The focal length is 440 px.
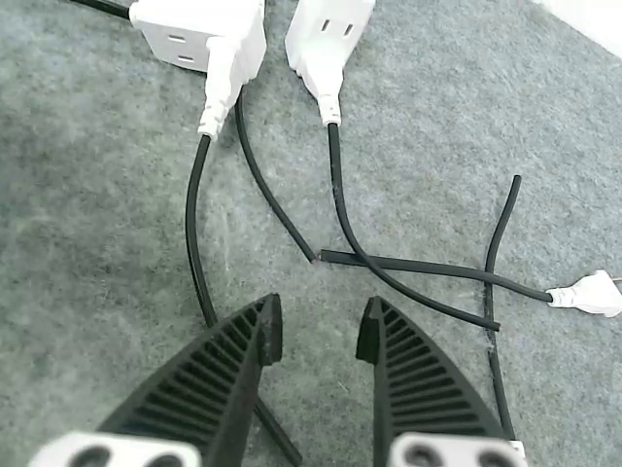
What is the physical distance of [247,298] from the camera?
0.167 meters

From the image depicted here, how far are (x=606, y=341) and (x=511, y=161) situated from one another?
4.16 inches

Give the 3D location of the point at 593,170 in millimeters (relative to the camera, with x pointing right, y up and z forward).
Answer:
(170, 39, 272)

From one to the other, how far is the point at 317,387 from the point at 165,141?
0.378 ft

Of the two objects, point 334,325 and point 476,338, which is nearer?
point 334,325

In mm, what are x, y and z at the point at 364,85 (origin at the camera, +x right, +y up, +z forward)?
(24, 79, 233)

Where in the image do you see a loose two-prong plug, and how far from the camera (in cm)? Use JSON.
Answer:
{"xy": [587, 292], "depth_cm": 22.2}

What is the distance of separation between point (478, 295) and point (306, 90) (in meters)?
0.129

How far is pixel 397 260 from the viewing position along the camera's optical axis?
0.194 metres

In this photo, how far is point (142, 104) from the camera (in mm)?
184

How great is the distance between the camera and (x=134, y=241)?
161mm

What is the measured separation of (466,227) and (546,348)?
0.067 m

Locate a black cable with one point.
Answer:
(192, 244)

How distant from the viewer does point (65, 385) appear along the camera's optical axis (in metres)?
0.137

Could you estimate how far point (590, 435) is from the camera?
0.196 m

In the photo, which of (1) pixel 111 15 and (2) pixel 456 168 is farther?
(2) pixel 456 168

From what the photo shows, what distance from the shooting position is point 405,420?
86 mm

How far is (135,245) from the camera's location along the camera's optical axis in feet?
0.527
